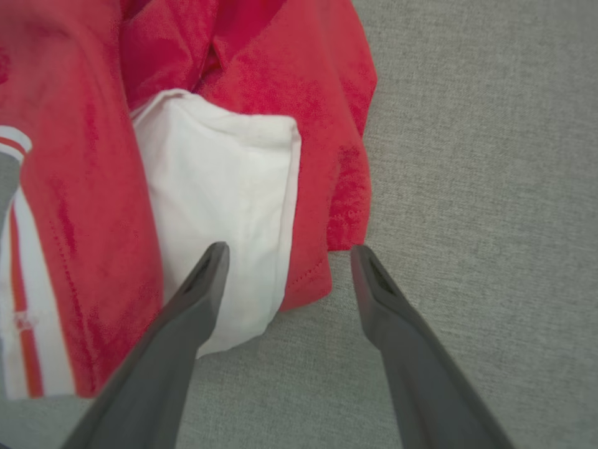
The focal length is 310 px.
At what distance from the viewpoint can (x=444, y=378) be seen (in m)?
0.065

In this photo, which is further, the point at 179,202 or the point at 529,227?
the point at 529,227

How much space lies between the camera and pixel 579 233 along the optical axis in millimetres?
147

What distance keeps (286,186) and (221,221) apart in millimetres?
28

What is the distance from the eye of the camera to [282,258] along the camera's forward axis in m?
0.120

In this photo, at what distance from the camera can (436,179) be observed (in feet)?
0.496

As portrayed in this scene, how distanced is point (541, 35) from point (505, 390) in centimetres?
17.7

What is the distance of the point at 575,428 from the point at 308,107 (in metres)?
0.185

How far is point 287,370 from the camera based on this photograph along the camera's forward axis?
148 millimetres

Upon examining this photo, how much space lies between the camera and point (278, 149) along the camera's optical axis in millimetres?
114

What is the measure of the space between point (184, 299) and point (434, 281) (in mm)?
116

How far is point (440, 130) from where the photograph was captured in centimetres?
15.4

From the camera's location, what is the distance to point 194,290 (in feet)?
0.275

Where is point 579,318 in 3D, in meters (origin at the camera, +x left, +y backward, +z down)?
(-0.128, -0.143, 0.043)

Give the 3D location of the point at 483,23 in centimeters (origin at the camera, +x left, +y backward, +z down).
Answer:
(-9.7, -16.1, -10.5)

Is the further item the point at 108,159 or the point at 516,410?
the point at 516,410

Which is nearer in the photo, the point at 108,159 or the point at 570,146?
the point at 108,159
